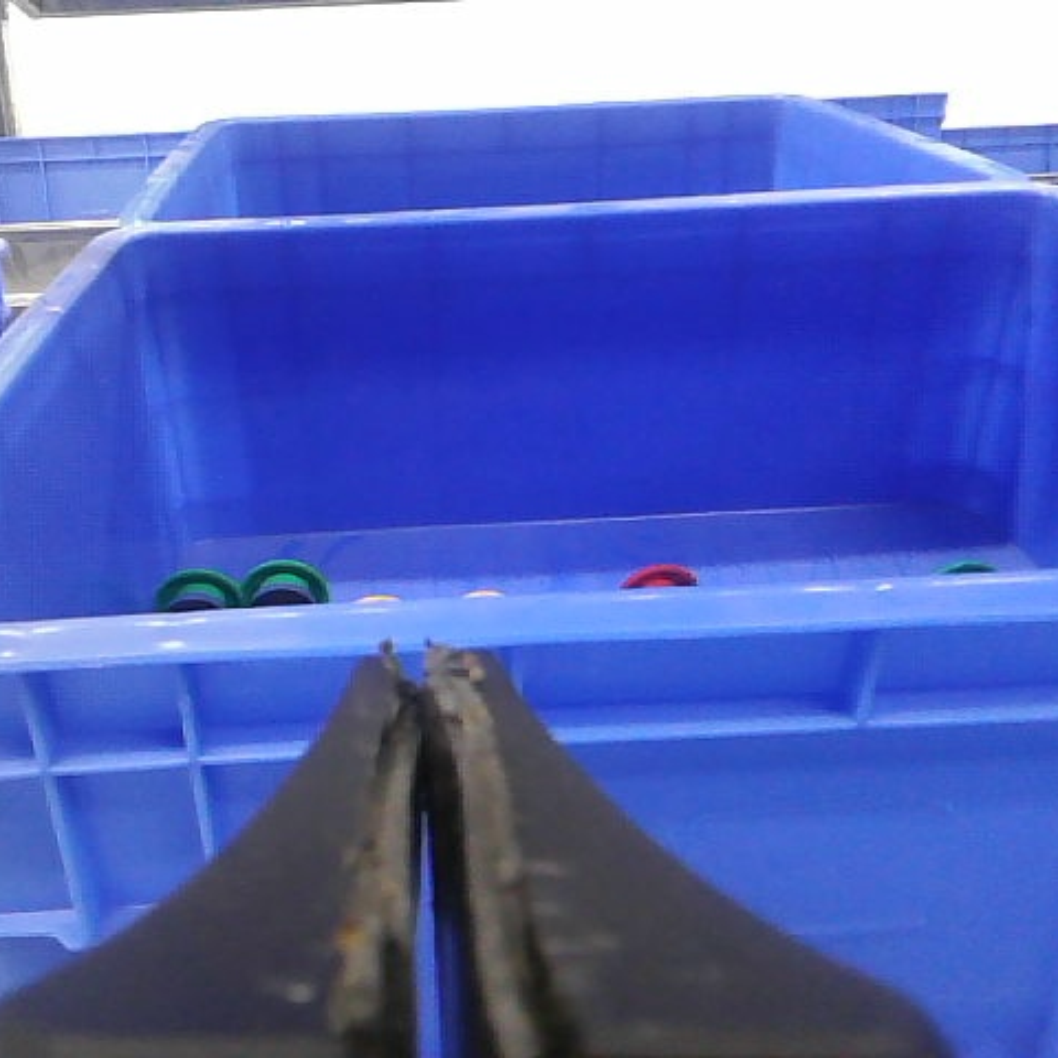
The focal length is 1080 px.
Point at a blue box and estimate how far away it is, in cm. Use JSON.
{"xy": [369, 164], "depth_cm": 79.0}
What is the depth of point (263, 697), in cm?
21.2
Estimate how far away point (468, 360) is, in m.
0.509
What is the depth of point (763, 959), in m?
0.064
